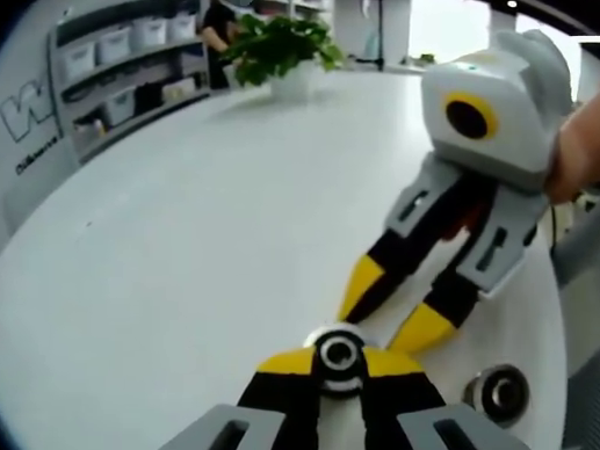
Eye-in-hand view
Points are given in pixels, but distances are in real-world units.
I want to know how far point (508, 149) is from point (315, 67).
Close to 72.7 centimeters.

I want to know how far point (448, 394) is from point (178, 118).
Close to 98.0 centimeters.

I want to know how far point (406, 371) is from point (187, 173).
Close to 38.7 centimeters.

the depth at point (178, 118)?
Close to 76.3 centimeters.

